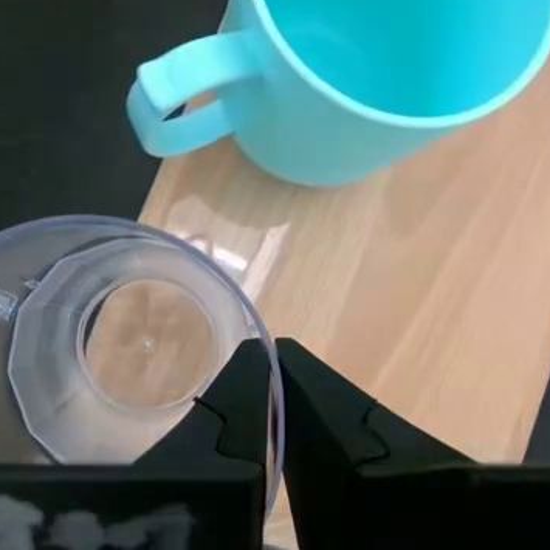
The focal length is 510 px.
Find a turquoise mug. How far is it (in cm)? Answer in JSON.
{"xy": [346, 75], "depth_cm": 22.0}
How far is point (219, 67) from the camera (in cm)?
13.3
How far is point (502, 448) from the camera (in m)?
0.222
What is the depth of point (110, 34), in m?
0.254
